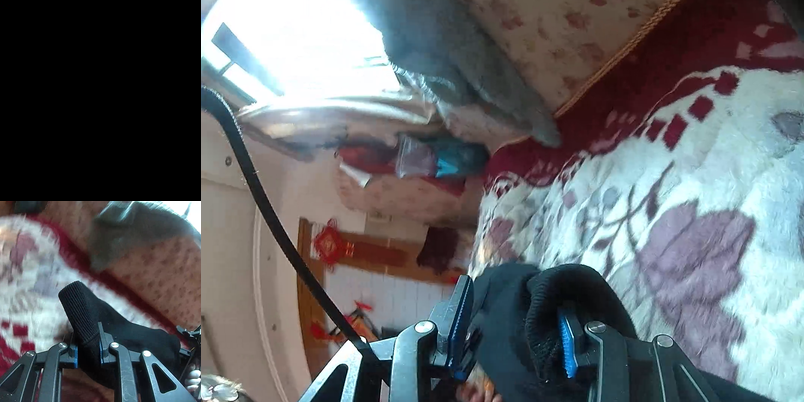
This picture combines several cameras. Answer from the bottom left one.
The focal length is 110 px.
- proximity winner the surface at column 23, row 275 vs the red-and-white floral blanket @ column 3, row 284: red-and-white floral blanket @ column 3, row 284
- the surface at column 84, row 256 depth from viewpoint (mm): 411
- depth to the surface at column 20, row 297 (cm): 17.2
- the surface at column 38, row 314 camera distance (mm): 166
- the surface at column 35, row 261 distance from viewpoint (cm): 25.5
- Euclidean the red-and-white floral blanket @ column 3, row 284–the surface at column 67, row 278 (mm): 193
